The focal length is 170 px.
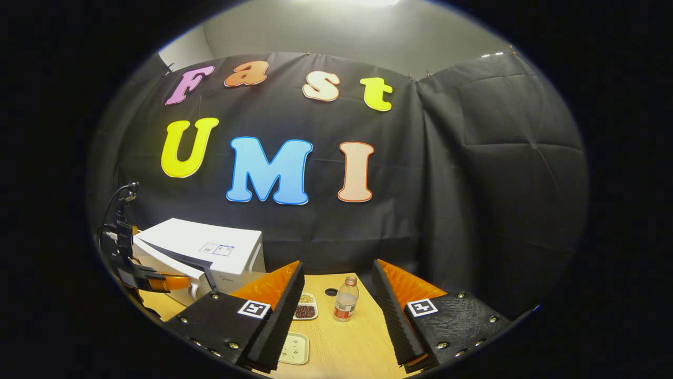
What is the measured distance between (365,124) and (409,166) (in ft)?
1.03

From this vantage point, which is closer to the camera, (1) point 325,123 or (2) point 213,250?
(2) point 213,250

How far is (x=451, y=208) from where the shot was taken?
61.7cm

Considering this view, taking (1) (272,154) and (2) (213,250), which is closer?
(2) (213,250)

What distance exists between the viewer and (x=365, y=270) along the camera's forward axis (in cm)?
72.1

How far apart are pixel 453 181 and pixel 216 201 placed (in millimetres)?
1011

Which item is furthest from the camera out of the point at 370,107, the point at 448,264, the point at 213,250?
the point at 370,107

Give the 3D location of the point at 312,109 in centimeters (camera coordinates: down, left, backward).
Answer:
(-41.0, 11.0, -63.4)

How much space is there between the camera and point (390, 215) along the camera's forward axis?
752mm

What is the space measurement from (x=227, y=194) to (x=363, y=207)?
0.57 m

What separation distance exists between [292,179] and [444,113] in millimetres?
830

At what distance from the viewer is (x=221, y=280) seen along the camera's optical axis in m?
0.25

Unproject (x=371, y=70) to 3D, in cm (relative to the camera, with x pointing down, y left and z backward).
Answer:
(-81.6, -19.9, -71.5)

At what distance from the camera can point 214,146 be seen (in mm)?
517

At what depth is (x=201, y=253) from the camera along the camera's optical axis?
0.27 meters

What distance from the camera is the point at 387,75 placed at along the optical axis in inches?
29.11

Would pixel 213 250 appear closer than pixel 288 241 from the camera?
Yes

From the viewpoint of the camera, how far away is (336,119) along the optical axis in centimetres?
67.1

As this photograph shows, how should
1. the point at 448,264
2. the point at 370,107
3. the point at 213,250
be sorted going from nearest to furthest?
the point at 213,250
the point at 448,264
the point at 370,107

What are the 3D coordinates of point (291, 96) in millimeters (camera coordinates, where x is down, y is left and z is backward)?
(-478, 203, -599)

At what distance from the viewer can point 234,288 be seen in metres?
0.26

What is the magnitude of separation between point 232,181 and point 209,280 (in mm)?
436

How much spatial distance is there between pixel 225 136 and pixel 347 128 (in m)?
0.52
